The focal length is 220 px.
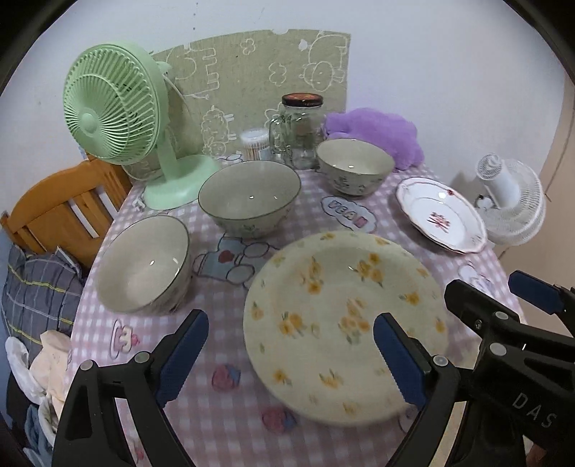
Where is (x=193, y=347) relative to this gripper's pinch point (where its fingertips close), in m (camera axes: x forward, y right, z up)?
(-0.042, -0.044, -0.010)

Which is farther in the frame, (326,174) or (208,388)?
(326,174)

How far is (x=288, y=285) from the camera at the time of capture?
226 millimetres

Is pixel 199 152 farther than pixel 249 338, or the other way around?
pixel 199 152

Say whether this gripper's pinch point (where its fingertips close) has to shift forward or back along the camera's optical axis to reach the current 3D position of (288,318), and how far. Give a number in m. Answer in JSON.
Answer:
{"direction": "forward", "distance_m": 0.081}

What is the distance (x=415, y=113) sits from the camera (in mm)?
405

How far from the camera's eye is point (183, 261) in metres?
0.187

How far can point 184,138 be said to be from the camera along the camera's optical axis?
41.4 centimetres

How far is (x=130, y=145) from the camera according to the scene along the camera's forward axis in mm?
221

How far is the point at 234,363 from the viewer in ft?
0.646

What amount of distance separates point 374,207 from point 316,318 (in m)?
0.212

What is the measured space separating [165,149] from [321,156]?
27.9 cm

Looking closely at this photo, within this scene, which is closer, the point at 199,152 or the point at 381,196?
the point at 381,196

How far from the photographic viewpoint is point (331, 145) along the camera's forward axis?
34.2 cm

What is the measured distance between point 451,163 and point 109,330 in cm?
90.2

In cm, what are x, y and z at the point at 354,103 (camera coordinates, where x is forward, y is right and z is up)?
(39.6, 14.4, 32.7)

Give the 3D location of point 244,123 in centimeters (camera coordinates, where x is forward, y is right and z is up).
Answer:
(41.5, -9.8, 27.7)

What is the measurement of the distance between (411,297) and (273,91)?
0.441 metres

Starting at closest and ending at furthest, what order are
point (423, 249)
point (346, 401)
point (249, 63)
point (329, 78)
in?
point (346, 401), point (423, 249), point (249, 63), point (329, 78)

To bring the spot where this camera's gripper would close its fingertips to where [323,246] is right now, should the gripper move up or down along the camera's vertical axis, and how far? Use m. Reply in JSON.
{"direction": "up", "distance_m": 0.039}

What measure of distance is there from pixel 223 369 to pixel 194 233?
20.2 cm

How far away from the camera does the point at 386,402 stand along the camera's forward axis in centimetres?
13.9

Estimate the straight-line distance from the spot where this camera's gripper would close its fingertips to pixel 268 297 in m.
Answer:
0.082

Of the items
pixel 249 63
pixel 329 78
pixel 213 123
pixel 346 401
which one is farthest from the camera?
pixel 213 123

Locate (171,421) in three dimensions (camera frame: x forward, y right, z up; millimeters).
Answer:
(151, -121, -174)

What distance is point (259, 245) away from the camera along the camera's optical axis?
0.291 m

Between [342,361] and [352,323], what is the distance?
0.042 meters
